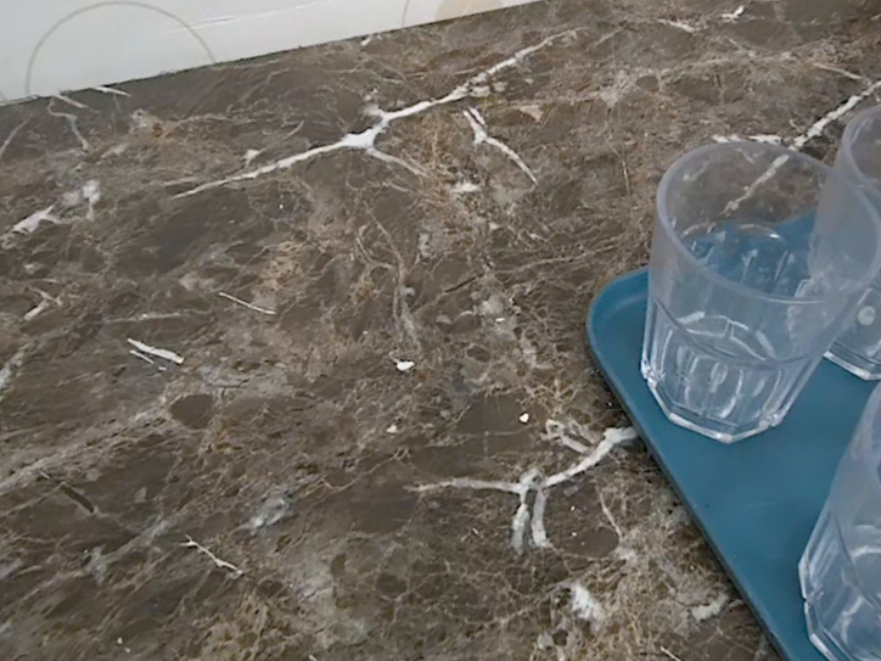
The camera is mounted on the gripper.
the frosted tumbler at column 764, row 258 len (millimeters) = 110
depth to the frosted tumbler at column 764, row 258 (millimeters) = 354
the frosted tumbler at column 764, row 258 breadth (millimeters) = 75
